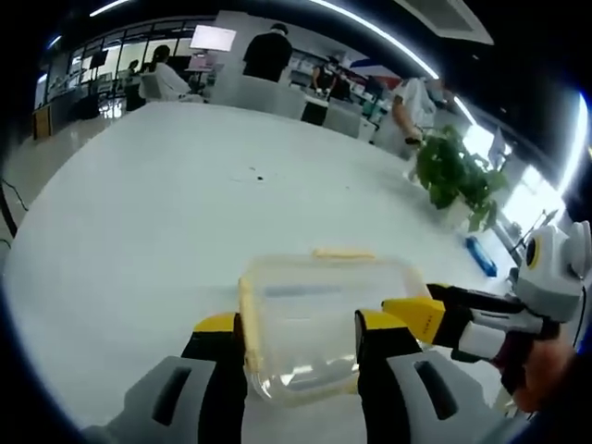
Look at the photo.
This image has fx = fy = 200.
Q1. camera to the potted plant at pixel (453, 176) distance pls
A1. Roughly 426 millimeters.

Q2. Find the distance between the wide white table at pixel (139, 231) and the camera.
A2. I'd estimate 178 millimeters.

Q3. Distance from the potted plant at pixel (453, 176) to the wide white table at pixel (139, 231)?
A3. The distance is about 694 millimeters.

